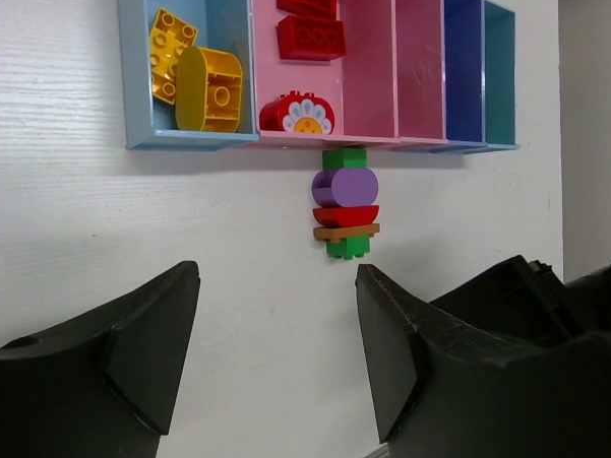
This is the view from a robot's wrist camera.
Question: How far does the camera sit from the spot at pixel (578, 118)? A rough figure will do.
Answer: 81 centimetres

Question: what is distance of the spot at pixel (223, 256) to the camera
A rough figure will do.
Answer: 35 centimetres

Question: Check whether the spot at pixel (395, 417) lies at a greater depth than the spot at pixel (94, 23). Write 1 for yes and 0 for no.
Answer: 0

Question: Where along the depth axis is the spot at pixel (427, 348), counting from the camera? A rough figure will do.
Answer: 7 centimetres

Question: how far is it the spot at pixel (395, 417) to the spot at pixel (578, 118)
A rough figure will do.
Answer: 92 centimetres

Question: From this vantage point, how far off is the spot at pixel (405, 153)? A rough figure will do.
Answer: 49 centimetres

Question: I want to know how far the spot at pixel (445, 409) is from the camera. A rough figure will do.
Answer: 6 centimetres

